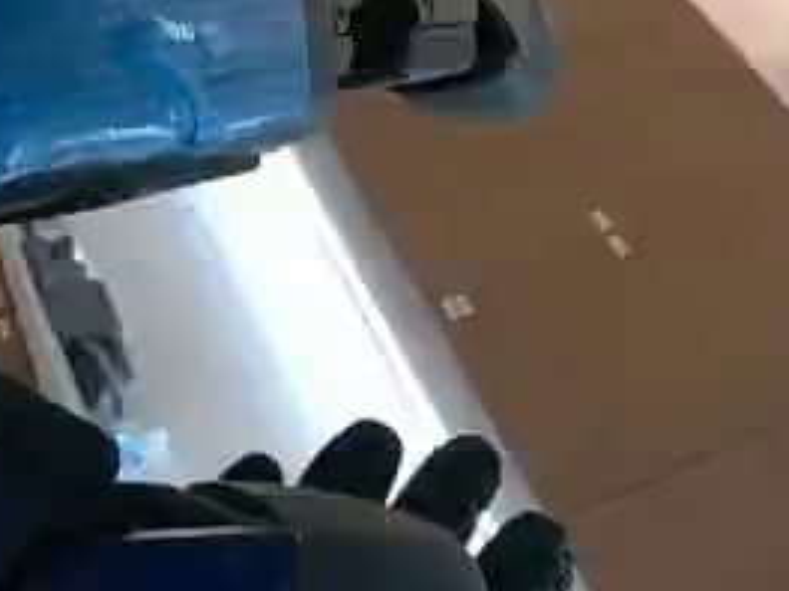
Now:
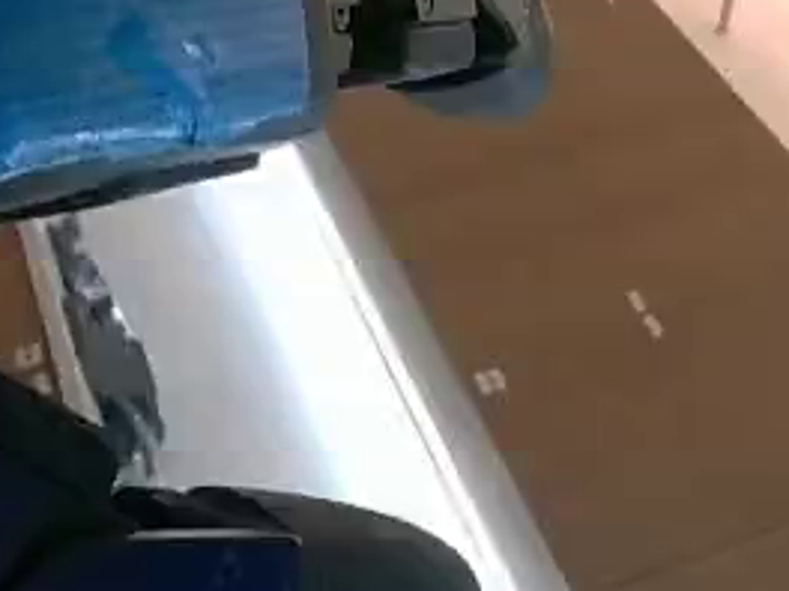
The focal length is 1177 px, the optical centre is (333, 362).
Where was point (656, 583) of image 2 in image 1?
[628, 501]
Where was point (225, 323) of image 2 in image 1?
[188, 260]
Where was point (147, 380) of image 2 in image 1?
[111, 320]
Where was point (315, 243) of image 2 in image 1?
[275, 175]
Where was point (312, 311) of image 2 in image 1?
[275, 244]
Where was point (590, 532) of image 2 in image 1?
[561, 454]
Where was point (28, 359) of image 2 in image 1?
out of view
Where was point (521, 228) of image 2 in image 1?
[483, 151]
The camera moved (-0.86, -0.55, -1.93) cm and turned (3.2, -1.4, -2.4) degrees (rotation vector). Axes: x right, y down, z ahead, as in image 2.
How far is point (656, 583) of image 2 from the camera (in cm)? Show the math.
Same point in image 1: (628, 501)
Lens distortion: small
Corrected for the turn = (628, 501) rotated by (-3.2, 1.4, 2.4) degrees = (654, 582)
Shift in x = 654 - 656 = -2 px, too small to triangulate
Estimated depth: about 198.4 cm
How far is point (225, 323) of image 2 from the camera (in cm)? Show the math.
Same point in image 1: (188, 260)
Lens distortion: small
Corrected for the turn = (188, 260) rotated by (-3.2, 1.4, 2.4) degrees = (221, 321)
Shift in x = 221 - 225 = -4 px, too small to triangulate
Estimated depth: about 251.1 cm
